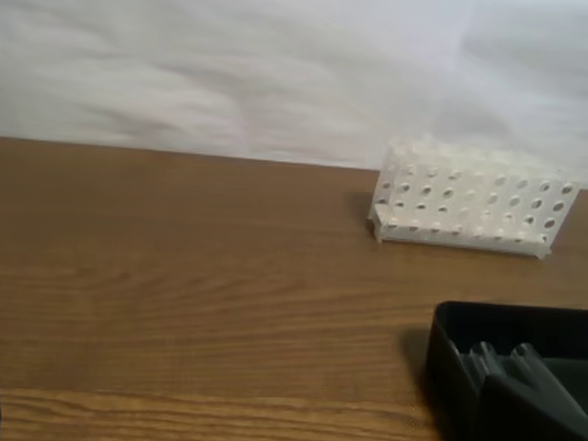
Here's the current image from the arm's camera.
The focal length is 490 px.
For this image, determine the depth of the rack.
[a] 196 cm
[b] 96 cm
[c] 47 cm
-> c
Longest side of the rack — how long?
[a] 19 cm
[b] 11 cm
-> a
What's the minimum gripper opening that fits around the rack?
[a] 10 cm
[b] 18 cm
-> a
